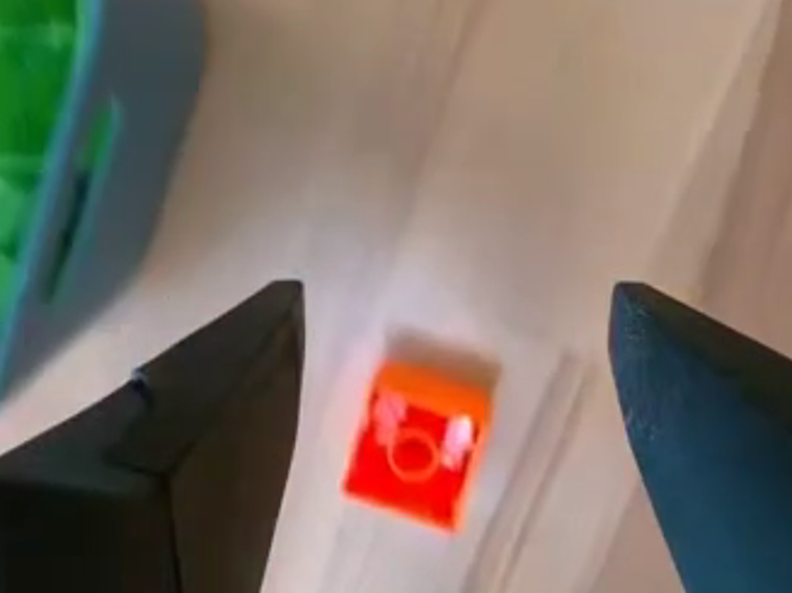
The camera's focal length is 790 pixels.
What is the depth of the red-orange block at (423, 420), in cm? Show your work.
True span ≈ 3.9 cm
Endpoints: (398, 511), (439, 367)
Apparent span = √((439 − 398)² + (511 − 367)²) = 150 px
Distance from the camera = focal length × true span ÷ apparent span = 790 × 3.9 ÷ 150 = 20.5 cm
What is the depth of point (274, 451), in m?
0.090
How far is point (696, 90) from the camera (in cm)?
20.0
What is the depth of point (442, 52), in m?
0.211
